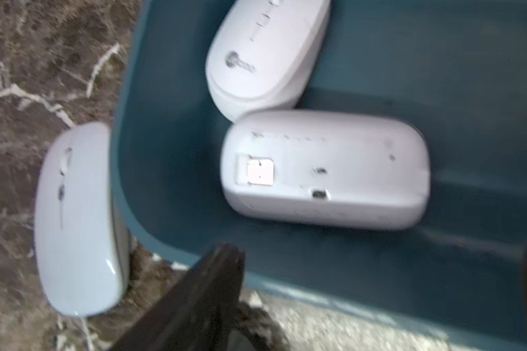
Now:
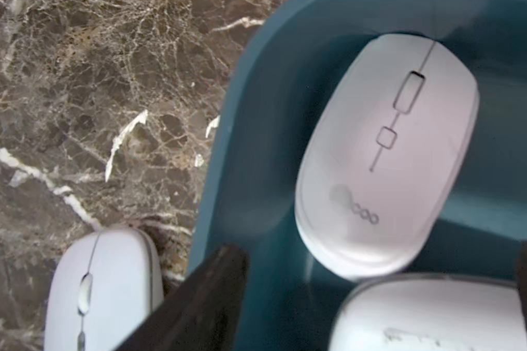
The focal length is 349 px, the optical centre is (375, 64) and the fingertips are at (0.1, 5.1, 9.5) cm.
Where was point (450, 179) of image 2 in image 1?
[306, 45]
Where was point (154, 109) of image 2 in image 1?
[123, 42]
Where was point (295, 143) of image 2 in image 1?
[208, 37]
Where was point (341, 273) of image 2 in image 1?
[234, 113]
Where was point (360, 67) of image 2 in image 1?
out of view
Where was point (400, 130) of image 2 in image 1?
[272, 15]
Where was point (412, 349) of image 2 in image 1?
[270, 142]
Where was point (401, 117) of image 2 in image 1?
[274, 8]
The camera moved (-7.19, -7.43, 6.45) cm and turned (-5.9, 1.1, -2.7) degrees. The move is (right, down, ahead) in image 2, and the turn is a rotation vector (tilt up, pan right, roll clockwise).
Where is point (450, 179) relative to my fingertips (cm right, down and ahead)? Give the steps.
Match in image 1: (306, 45)
Lens distortion: small
Corrected for the turn = (306, 45) rotated by (5.9, -1.1, 2.7) degrees = (300, 5)
Parallax in y = 5 - 179 = -174 px
Pixels from centre = 5 - 64 = -59 px
Depth = (focal length · move down - pixels from centre · move ahead) / parallax = (349 · (-7.43) - (-59) · 6.45) / (-174) = (-2593.07 - (-380.55)) / (-174) = -2212.52 / (-174) = 12.7 cm
Right of the camera ≈ 2.7 cm
Down from the camera ≈ 3.9 cm
Offset = (right, down, depth) - fingertips = (2.7, 3.9, 12.7) - (0.1, 5.1, 9.5) = (2.6, -1.2, 3.2) cm
Between the fingers? no
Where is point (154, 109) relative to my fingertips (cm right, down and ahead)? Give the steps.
Match in image 1: (123, 42)
Lens distortion: small
Corrected for the turn = (123, 42) rotated by (5.9, -1.1, 2.7) degrees = (111, -7)
Parallax in y = -7 - 109 = -116 px
Pixels from centre = -7 - 64 = -71 px
Depth = (focal length · move down - pixels from centre · move ahead) / parallax = (349 · (-7.43) - (-71) · 6.45) / (-116) = (-2593.07 - (-457.95)) / (-116) = -2135.12 / (-116) = 18.4 cm
Right of the camera ≈ -11.7 cm
Down from the camera ≈ 2.2 cm
Offset = (right, down, depth) - fingertips = (-11.7, 2.2, 18.4) - (0.1, 5.1, 9.5) = (-11.8, -2.9, 8.9) cm
Between the fingers? no
